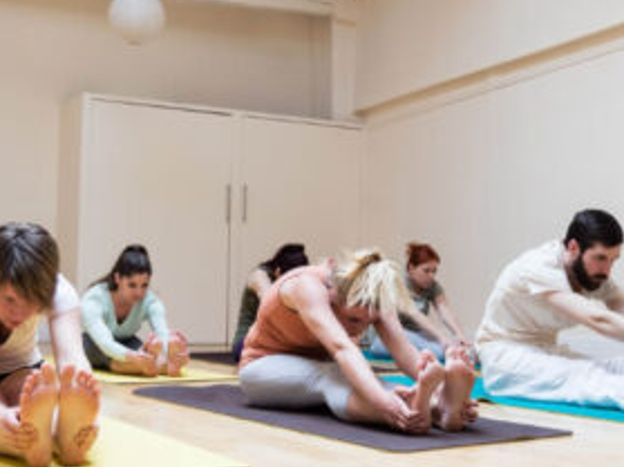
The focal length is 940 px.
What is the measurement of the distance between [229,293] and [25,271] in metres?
6.14

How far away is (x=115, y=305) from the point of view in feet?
16.4

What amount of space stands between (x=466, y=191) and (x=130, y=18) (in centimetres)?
288

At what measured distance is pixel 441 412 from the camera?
3.05 m

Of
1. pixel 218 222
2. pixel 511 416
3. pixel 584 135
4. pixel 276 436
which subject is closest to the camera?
pixel 276 436

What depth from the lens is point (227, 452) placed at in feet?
8.88

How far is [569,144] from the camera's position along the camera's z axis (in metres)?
6.38

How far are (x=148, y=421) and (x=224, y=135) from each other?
5.40m

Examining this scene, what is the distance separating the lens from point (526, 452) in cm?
276

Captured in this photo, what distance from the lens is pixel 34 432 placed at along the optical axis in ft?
7.57

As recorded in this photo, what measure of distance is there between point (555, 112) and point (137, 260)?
10.8 feet

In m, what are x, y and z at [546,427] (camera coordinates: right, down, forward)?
(0.84, 0.69, 3.25)

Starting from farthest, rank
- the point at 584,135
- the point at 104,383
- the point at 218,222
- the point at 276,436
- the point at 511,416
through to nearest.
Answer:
1. the point at 218,222
2. the point at 584,135
3. the point at 104,383
4. the point at 511,416
5. the point at 276,436

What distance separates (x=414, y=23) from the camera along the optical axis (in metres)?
8.18

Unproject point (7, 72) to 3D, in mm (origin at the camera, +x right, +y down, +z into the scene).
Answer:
(-2636, -1404, 8493)

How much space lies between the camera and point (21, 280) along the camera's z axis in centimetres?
227

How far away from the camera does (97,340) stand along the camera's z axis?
4.87 meters

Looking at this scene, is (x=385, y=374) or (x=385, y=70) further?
(x=385, y=70)

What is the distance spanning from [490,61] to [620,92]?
4.62 feet

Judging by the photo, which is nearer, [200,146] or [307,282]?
[307,282]

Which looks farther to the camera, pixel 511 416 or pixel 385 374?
pixel 385 374

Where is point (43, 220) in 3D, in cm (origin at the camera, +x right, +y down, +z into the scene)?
(-237, -11, 862)

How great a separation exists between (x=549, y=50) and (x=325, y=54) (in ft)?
11.4
